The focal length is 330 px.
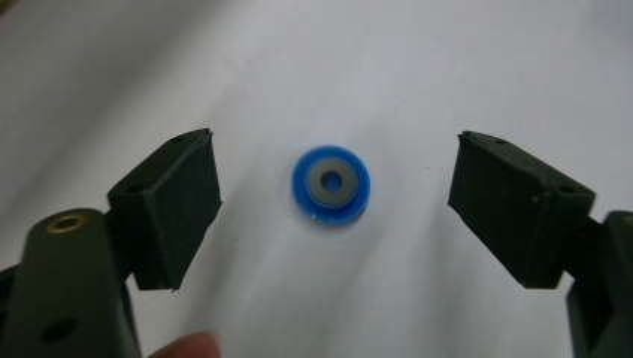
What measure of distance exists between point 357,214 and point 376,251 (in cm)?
1.5

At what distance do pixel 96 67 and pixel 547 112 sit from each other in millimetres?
196

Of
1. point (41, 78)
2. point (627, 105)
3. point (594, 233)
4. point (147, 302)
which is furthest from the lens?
point (627, 105)

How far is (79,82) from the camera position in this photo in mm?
129

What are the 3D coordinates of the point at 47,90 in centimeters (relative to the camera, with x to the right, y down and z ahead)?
(-10.6, -3.5, 12.7)

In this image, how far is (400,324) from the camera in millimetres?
113

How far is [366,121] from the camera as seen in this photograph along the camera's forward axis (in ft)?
0.445

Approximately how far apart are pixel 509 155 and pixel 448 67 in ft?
0.254

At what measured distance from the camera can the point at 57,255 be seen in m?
0.060

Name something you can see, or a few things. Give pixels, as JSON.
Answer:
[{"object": "small blue ring", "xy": [330, 184]}]

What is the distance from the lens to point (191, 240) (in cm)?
8.8

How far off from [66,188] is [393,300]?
124mm

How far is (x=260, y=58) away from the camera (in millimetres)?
140

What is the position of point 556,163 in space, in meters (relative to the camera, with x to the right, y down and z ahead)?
(0.103, -0.007, 0.138)

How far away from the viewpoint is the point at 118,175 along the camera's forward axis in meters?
0.119

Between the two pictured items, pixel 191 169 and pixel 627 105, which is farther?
pixel 627 105

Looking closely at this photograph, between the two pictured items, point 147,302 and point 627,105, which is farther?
point 627,105

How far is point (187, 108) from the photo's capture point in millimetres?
130
